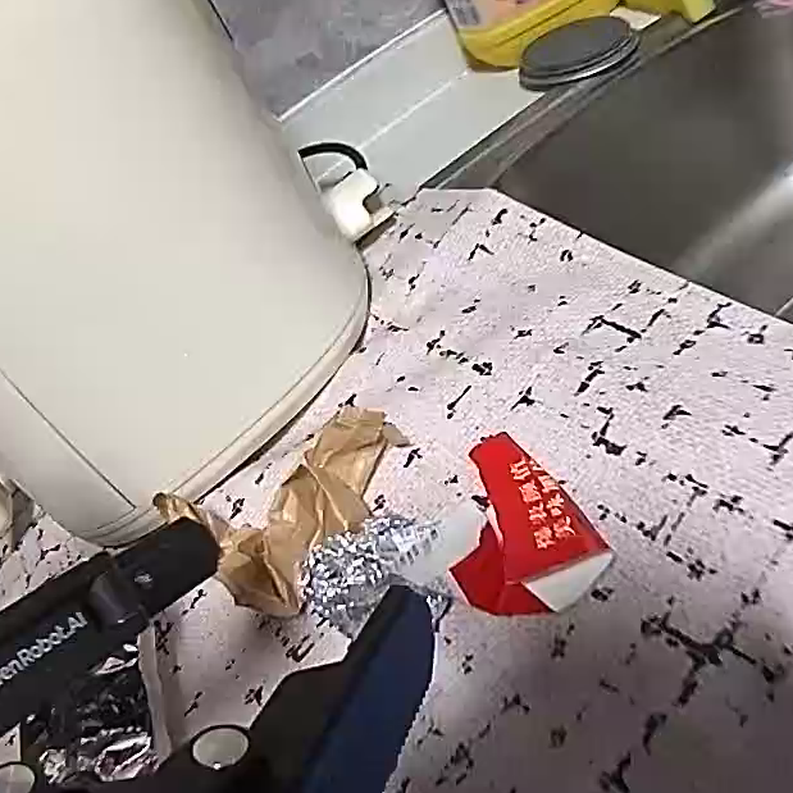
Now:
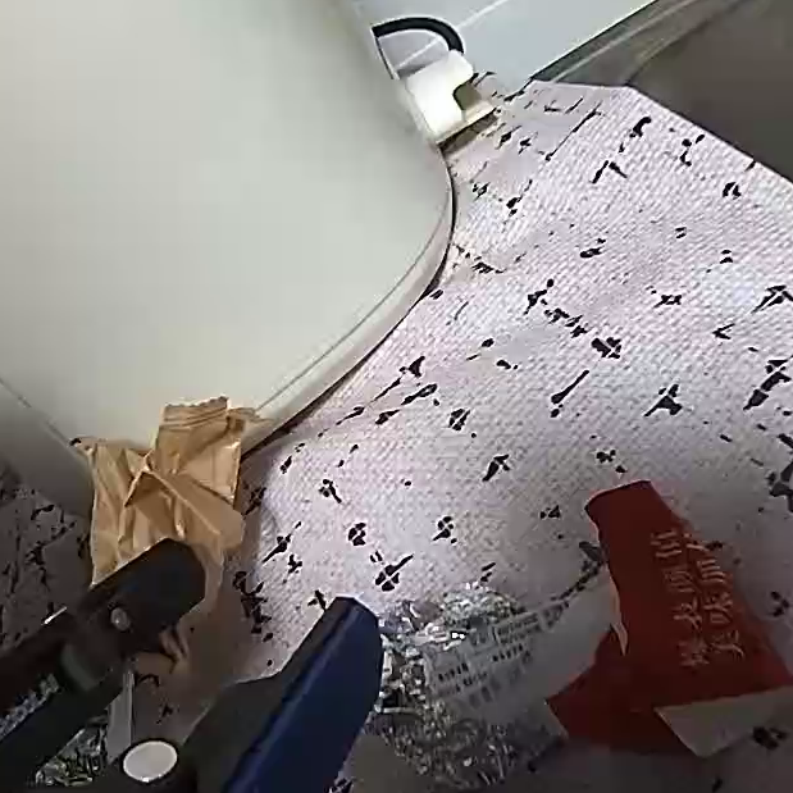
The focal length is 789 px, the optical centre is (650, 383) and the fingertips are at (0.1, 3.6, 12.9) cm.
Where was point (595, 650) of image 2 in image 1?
[478, 537]
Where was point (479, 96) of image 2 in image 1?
[382, 204]
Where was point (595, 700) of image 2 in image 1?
[481, 570]
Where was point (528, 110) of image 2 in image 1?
[419, 212]
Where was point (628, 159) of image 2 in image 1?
[492, 241]
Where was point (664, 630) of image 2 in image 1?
[524, 528]
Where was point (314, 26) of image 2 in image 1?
[263, 160]
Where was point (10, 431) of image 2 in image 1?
[53, 469]
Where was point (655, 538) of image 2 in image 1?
[513, 467]
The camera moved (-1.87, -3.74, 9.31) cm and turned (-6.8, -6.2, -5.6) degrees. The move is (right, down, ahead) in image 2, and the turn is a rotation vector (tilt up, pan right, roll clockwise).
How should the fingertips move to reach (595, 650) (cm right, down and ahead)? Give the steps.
Same point in image 1: (478, 537)
Lens distortion: small
With the camera's turn undone = (478, 537) rotated by (6.8, 6.2, 5.6) degrees = (558, 427)
Shift in y = 427 - 650 = -223 px
Pixels from centre = 427 - 383 = 44 px
Depth = (focal length × move down - pixels from centre × move ahead) / shift = (789 × (-3.74) - 44 × 9.31) / (-223) = (-2950.86 - 409.64) / (-223) = -3360.5 / (-223) = 15.1 cm
Right of the camera ≈ -1.1 cm
Down from the camera ≈ 5.3 cm
Offset = (right, down, depth) - fingertips = (-1.1, 5.3, 15.1) - (0.1, 3.6, 12.9) = (-1.2, 1.7, 2.2) cm
Between the fingers? no
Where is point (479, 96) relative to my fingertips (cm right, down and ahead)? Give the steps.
Same point in image 1: (382, 204)
Lens distortion: too large to triangulate
Depth ≈ 32.2 cm
Right of the camera ≈ -7.4 cm
Down from the camera ≈ -12.5 cm
Offset = (right, down, depth) - fingertips = (-7.4, -12.5, 32.2) - (0.1, 3.6, 12.9) = (-7.5, -16.1, 19.3) cm
Between the fingers? no
